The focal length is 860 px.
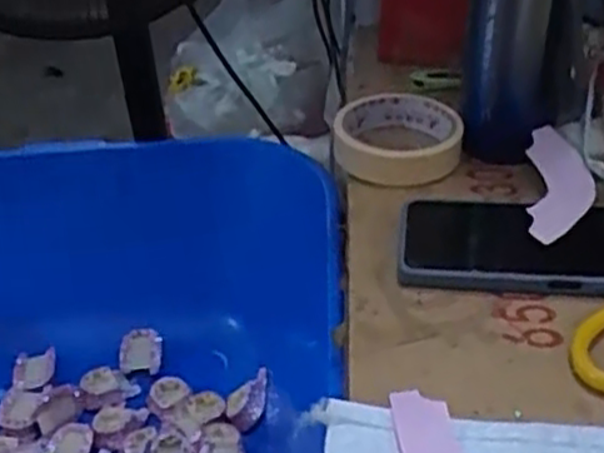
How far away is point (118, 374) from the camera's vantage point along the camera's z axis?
789 millimetres

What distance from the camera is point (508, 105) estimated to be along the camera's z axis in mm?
605

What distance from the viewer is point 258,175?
0.852 metres

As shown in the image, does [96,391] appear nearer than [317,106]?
Yes

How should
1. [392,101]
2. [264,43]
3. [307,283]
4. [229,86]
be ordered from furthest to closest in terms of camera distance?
[264,43] > [229,86] > [307,283] > [392,101]

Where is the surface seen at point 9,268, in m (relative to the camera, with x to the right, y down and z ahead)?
(-0.323, 0.046, 0.938)

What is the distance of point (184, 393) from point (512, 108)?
0.369 m

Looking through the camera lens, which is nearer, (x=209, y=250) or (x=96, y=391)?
(x=96, y=391)

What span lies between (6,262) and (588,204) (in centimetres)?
63.0

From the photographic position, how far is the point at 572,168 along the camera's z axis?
583 millimetres

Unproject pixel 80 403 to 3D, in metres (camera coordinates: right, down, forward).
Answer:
(-0.195, 0.156, 0.752)

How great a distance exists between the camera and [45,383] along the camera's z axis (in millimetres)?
772

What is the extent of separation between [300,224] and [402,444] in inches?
20.66

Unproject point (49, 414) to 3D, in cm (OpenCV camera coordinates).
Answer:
(-21.8, 16.2, 73.5)

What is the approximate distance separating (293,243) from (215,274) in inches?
3.76

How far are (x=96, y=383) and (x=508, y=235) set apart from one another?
0.402 metres

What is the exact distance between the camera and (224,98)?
1.329 m

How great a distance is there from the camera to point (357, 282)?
514mm

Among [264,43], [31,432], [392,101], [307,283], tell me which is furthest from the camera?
[264,43]

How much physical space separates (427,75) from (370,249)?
0.252 m

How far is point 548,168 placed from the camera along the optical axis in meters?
0.590

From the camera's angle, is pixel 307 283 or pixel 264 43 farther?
pixel 264 43

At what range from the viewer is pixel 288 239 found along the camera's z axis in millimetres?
952
